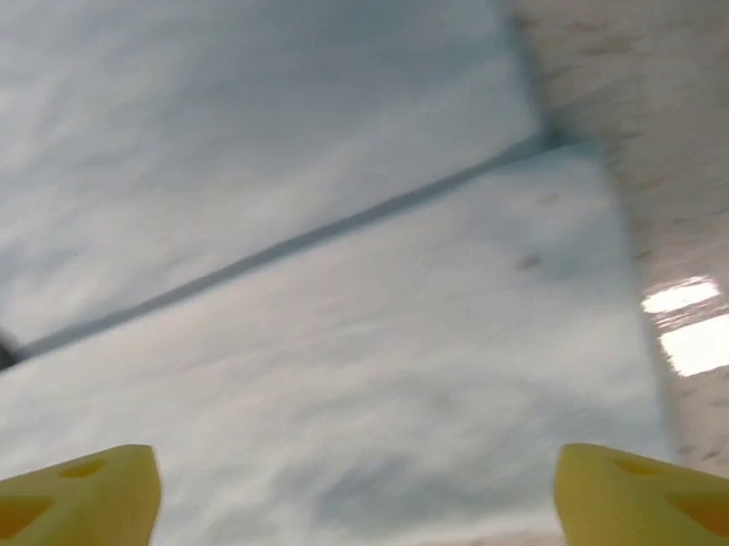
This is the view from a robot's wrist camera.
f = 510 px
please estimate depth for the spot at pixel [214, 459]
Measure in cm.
18.0
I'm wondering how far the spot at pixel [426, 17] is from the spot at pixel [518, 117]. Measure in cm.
3.2
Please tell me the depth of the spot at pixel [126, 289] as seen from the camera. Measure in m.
0.164
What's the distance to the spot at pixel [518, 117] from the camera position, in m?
0.120
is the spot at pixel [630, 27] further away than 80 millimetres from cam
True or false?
true
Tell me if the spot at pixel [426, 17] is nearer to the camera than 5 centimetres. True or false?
false
